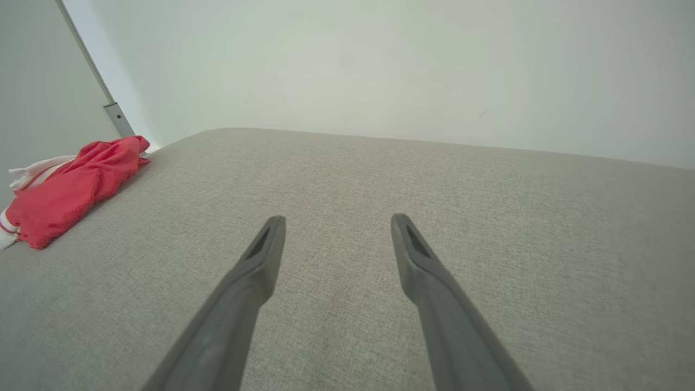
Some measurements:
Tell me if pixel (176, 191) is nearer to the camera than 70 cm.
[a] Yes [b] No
[a] Yes
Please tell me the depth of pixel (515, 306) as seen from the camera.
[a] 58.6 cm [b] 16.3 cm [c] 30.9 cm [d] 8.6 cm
[b] 16.3 cm
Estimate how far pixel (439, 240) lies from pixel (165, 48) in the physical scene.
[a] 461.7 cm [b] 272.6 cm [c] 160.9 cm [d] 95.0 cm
[d] 95.0 cm
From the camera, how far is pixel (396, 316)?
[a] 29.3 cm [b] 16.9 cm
[b] 16.9 cm
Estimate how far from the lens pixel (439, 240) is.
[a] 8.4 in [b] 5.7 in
[a] 8.4 in
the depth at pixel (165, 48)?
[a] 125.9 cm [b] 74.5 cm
[b] 74.5 cm
